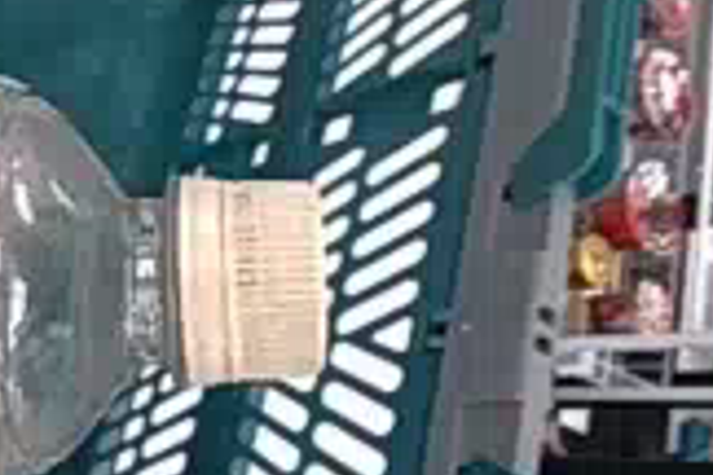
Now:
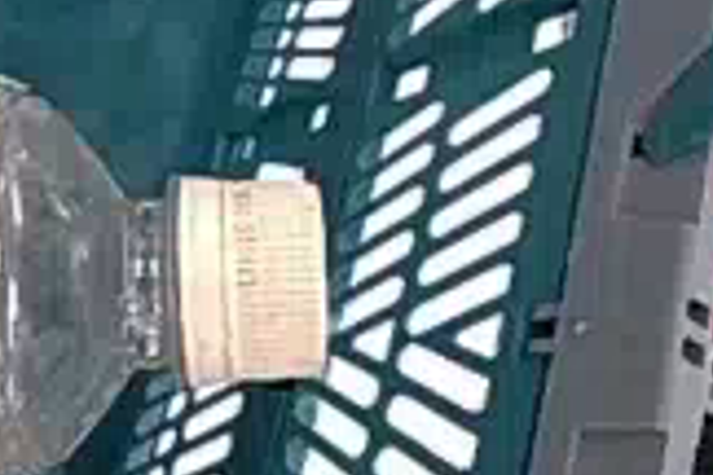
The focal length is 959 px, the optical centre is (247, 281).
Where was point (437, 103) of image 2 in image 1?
[358, 148]
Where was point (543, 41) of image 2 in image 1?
[439, 104]
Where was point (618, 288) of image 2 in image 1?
[491, 298]
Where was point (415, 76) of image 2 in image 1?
[340, 125]
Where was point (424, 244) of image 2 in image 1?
[349, 263]
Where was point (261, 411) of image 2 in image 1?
[218, 398]
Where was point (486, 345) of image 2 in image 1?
[398, 341]
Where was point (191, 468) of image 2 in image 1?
[159, 447]
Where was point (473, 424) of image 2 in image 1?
[389, 402]
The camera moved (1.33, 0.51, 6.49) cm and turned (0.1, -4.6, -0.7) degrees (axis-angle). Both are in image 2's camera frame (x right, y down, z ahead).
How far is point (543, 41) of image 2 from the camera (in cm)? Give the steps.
Same point in image 1: (439, 104)
Lens distortion: small
Without the rotation = (439, 104) rotated by (-0.1, 4.6, 0.7) degrees = (523, 105)
Parallax in y = 105 - 41 = 64 px
Pixels from centre = 105 - 281 = -176 px
Depth = (focal length × move down - pixels from centre × move ahead) / parallax = (959 × 0.51 - (-176) × 6.49) / 64 = (489.09 - (-1142.24)) / 64 = 1631.33 / 64 = 25.5 cm
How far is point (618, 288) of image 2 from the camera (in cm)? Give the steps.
Same point in image 1: (491, 298)
Lens distortion: small
Without the rotation = (491, 298) rotated by (-0.1, 4.6, 0.7) degrees = (575, 304)
Parallax in x = 575 - 618 = -43 px
Pixels from centre = 575 - 247 = 328 px
Depth = (focal length × move right - pixels from centre × move ahead) / parallax = (959 × 1.33 - 328 × 6.49) / (-43) = (1275.47 - 2128.72) / (-43) = -853.25 / (-43) = 19.8 cm
